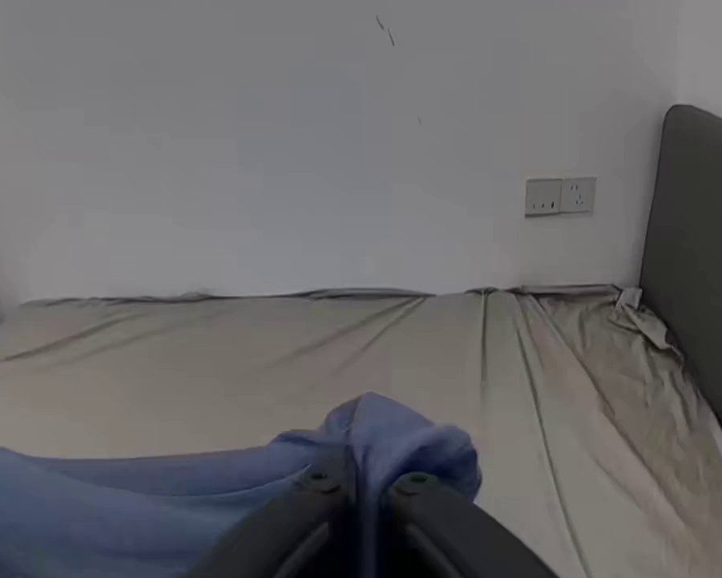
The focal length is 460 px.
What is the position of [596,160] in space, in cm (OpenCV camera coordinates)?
(54.0, -28.9, 92.6)

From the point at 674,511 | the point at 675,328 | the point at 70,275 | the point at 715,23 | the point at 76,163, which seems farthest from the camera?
the point at 70,275

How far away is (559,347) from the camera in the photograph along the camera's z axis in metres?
0.96

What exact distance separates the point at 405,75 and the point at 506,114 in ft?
0.77

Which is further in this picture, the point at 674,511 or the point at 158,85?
the point at 158,85

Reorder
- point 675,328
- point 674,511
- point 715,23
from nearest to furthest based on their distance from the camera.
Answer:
point 674,511 < point 715,23 < point 675,328

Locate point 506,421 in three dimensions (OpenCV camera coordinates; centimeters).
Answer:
(27.5, 25.3, 81.6)

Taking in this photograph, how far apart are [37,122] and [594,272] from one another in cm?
163.2

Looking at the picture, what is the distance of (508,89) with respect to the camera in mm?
879

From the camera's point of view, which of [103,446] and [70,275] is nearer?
[103,446]

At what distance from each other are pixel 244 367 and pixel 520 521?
0.67 m

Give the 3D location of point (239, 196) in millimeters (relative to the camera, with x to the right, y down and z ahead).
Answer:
(-311, -233, 1119)

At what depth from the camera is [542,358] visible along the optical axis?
942 mm

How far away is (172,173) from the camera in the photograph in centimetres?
110.8

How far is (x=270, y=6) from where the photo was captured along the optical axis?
33.41 inches

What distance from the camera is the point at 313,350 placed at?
3.470 ft

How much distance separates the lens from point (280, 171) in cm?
106.6

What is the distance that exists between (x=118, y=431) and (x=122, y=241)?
62.3cm

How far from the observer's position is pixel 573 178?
3.149ft

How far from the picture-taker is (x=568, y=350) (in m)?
0.95

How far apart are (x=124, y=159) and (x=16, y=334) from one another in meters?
0.70

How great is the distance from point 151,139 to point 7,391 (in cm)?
79.4

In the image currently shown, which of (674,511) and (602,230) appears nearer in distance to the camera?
(674,511)
